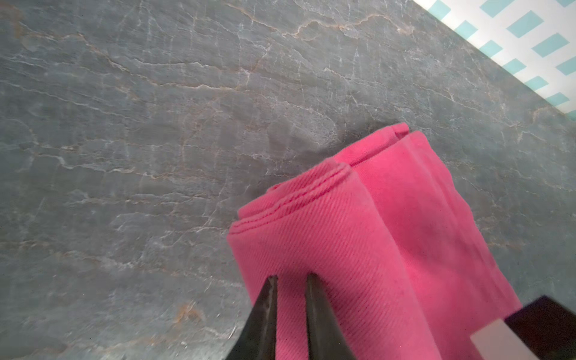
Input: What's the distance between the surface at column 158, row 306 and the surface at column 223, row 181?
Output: Somewhere around 94 millimetres.
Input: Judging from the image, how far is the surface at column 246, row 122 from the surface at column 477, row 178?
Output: It's about 300 millimetres.
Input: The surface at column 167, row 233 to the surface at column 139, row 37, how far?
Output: Best guess: 164 millimetres.
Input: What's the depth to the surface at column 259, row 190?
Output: Around 179 millimetres.
